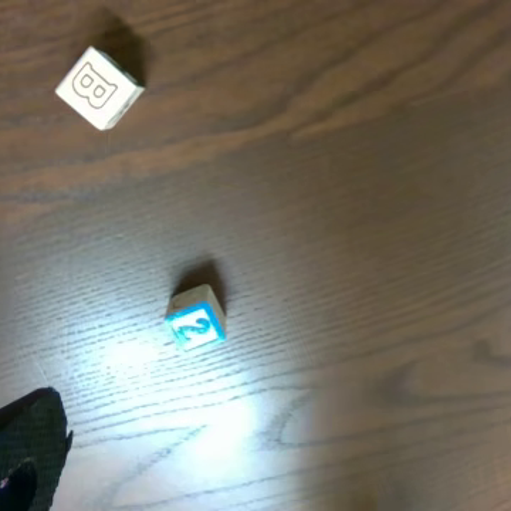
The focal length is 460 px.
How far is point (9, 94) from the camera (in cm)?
25.9
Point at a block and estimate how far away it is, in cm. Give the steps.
Location: (98, 90)
Edges: (80, 112), (118, 66)
Apparent span = √((118 − 80)² + (112 − 66)²) = 60 px
True span ≈ 3.1 cm
Depth = focal length × true span ÷ apparent span = 460 × 3.1 ÷ 60 = 23.8 cm
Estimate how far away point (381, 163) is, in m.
0.297
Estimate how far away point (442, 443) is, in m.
0.371
